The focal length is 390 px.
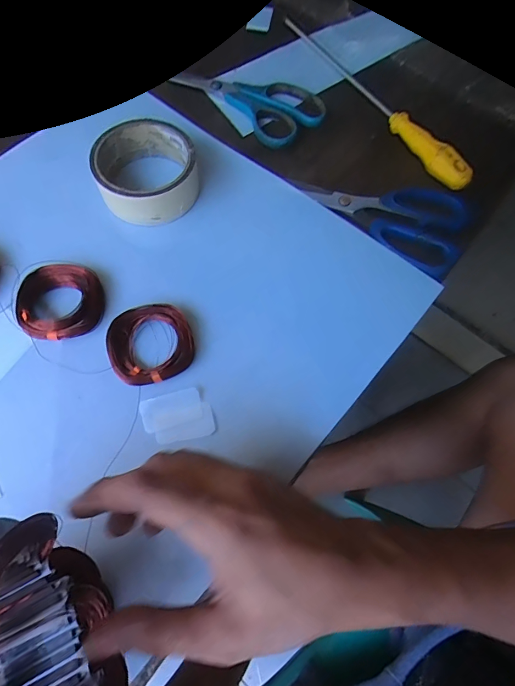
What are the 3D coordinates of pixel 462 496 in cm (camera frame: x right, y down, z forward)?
(26.3, 19.7, 50.4)

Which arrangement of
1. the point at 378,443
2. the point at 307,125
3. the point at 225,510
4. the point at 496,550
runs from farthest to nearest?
the point at 378,443 > the point at 307,125 > the point at 496,550 > the point at 225,510

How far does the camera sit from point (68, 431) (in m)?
0.28

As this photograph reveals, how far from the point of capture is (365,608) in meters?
0.20

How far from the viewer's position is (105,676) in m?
0.20

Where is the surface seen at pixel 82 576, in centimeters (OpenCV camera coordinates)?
(-10.0, 13.4, 22.5)

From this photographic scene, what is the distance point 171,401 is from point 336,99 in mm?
364

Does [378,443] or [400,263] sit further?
[378,443]

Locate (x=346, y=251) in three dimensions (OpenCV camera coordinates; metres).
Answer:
(0.082, -0.085, 0.361)

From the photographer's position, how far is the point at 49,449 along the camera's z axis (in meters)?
0.28

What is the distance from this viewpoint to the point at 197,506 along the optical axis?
0.19m

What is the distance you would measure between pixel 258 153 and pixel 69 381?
0.29 metres

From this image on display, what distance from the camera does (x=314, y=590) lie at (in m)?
0.19

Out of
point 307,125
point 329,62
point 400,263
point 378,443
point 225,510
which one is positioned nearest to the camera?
point 225,510

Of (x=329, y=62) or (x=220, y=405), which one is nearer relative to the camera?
(x=220, y=405)

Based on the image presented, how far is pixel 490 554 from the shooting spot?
256mm

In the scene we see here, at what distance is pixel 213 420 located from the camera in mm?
293

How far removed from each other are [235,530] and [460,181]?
1.204 ft

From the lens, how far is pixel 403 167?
39.9 cm

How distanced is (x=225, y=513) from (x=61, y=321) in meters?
0.21

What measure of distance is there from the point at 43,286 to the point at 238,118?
0.847ft

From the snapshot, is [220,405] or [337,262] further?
[337,262]

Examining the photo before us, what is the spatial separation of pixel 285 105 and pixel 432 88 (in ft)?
0.58
